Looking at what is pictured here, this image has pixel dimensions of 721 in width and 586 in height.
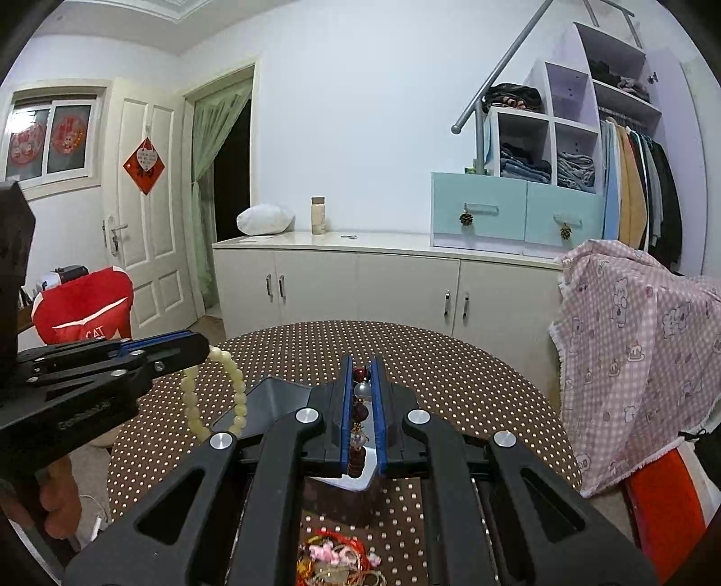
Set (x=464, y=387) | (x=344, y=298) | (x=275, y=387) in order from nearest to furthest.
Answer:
(x=275, y=387)
(x=464, y=387)
(x=344, y=298)

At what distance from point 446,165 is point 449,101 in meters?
0.357

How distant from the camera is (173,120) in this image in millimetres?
1484

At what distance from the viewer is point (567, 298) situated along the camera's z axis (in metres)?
0.794

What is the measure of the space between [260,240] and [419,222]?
0.800 meters

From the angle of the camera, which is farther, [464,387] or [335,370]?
[335,370]

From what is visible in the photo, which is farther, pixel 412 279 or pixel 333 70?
pixel 333 70

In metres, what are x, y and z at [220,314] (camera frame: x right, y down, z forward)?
(-1.243, 0.182, 2.255)

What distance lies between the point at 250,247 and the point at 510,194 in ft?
3.612

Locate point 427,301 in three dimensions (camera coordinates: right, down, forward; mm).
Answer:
(247, 29, 1004)

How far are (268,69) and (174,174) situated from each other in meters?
1.064

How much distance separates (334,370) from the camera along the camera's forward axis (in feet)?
1.294

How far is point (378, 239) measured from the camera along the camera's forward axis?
1204 mm

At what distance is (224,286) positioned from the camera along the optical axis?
128.3 centimetres

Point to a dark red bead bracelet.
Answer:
(359, 415)

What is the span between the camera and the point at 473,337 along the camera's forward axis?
0.989 metres

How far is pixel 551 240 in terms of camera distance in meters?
0.871

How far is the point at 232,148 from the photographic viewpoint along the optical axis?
195.2 centimetres

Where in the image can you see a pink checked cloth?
[631, 352]
